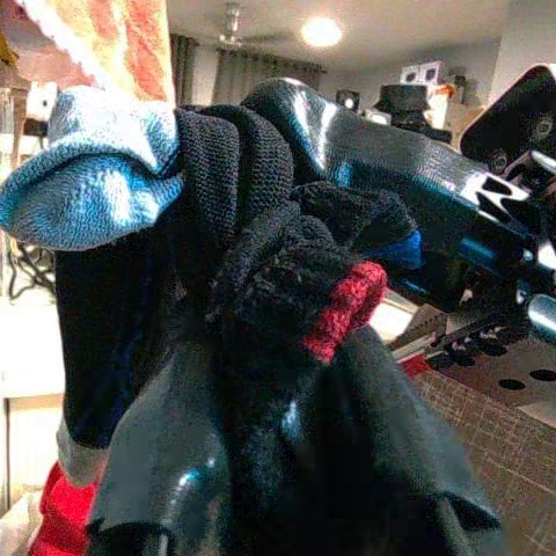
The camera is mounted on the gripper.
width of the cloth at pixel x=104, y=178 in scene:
2.0 cm
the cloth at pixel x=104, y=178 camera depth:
7.6 cm
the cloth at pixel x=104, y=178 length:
3.1 cm
